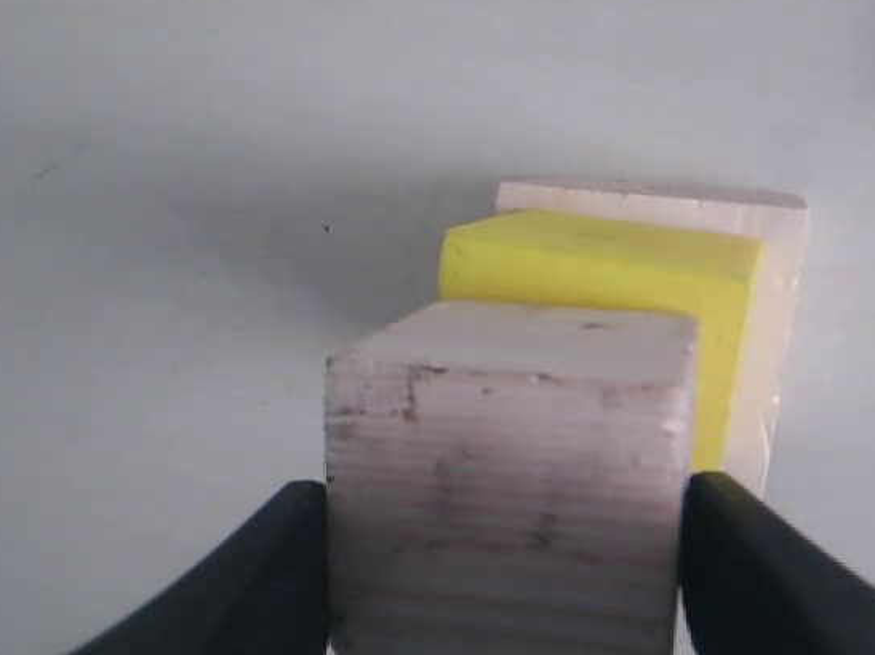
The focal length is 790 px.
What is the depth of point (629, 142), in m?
0.278
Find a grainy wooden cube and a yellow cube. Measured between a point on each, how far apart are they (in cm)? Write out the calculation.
Grainy wooden cube: at (509, 440), depth: about 10.4 cm
Yellow cube: at (535, 256), depth: about 15.0 cm
Offset across the image: about 2.8 cm
Depth offset = 15.0 - 10.4 = 4.6 cm
Distance = sqrt(offset across the image^2 + depth offset^2) = sqrt(2.8^2 + 4.6^2) = 5.4 cm
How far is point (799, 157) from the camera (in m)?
0.262
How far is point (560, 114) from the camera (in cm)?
28.3
